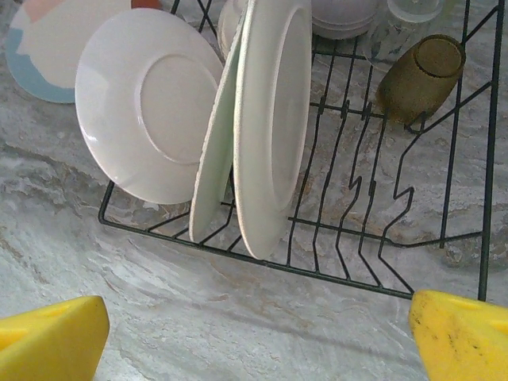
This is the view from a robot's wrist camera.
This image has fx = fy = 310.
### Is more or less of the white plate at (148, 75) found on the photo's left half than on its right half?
More

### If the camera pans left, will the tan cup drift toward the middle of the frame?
No

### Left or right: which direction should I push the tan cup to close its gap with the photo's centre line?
Left

